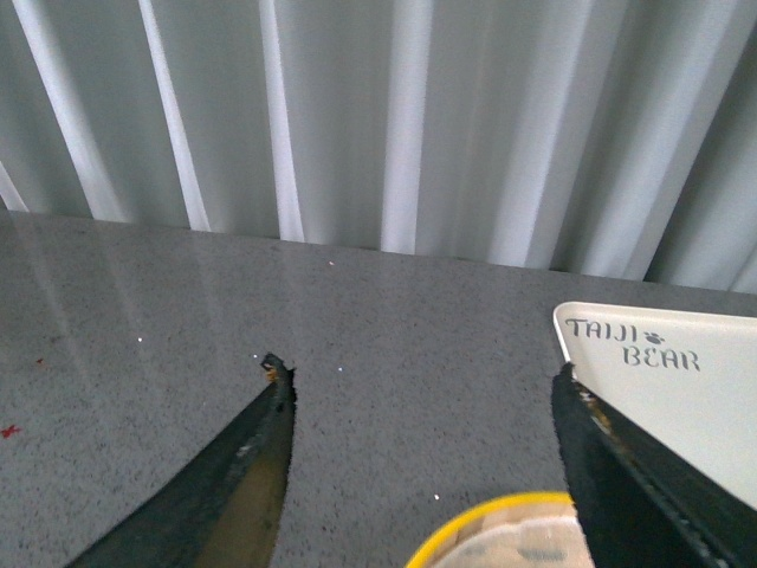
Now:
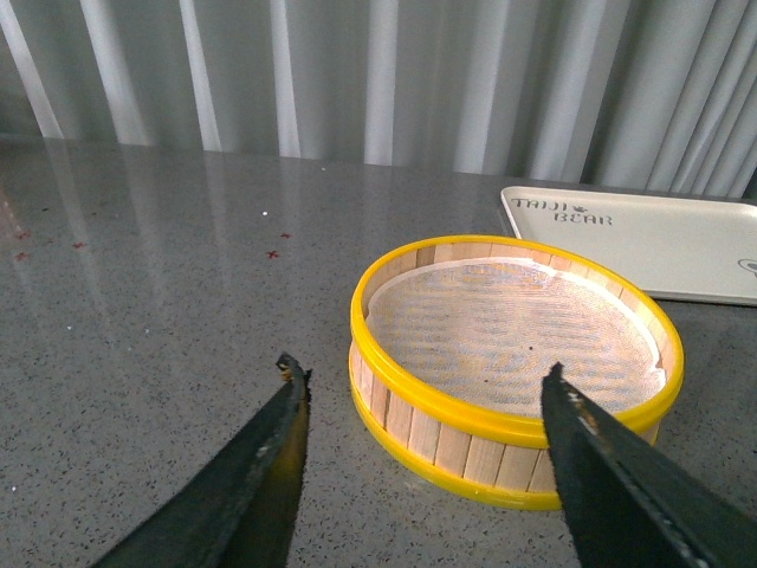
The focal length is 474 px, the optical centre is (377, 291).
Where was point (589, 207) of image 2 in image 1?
[668, 335]
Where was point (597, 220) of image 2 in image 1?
[680, 361]
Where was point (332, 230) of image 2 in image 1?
[339, 391]
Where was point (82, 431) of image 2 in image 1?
out of view
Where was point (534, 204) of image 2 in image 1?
[594, 329]
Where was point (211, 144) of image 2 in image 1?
[198, 223]
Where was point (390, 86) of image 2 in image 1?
[415, 170]
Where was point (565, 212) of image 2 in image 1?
[637, 345]
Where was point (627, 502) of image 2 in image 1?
on the gripper
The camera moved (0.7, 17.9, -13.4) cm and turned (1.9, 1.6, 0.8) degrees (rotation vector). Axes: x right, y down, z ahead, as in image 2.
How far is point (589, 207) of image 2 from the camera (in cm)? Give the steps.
In image 1: (668, 335)
Lens distortion: small
Without the rotation = (668, 335) rotated by (-1.9, -1.6, -0.8) degrees = (652, 346)
Parallax in y = 346 - 207 = 139 px
Pixels from centre = 346 - 291 = 55 px
Depth = (focal length · move down - pixels from centre · move ahead) / parallax = (474 · 17.9 - 55 · (-13.4)) / 139 = (8484.6 - (-737)) / 139 = 9221.6 / 139 = 66.3 cm
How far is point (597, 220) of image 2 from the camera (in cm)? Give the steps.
In image 1: (680, 361)
Lens distortion: small
Without the rotation = (680, 361) rotated by (-1.9, -1.6, -0.8) degrees = (664, 372)
Parallax in y = 372 - 220 = 152 px
Pixels from centre = 372 - 291 = 81 px
Depth = (focal length · move down - pixels from centre · move ahead) / parallax = (474 · 17.9 - 81 · (-13.4)) / 152 = (8484.6 - (-1085.4)) / 152 = 9570 / 152 = 63.0 cm
